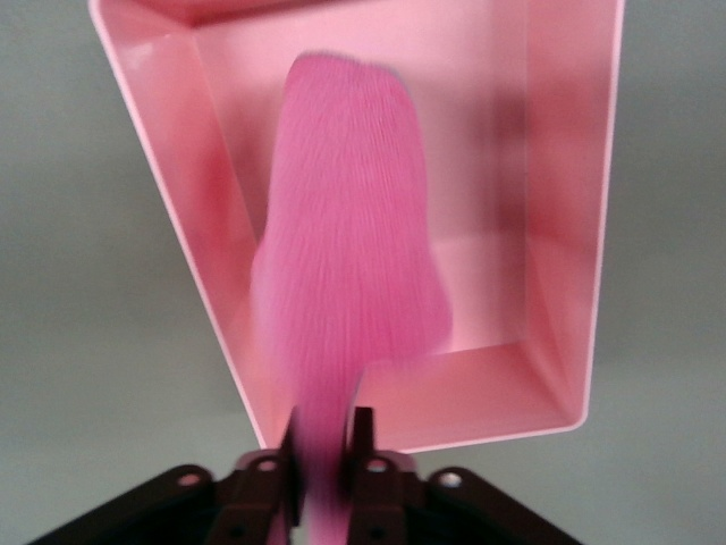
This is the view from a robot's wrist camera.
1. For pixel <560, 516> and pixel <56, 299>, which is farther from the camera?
pixel <560, 516>
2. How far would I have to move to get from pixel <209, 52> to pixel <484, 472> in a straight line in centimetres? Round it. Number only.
48
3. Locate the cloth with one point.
<346, 261>
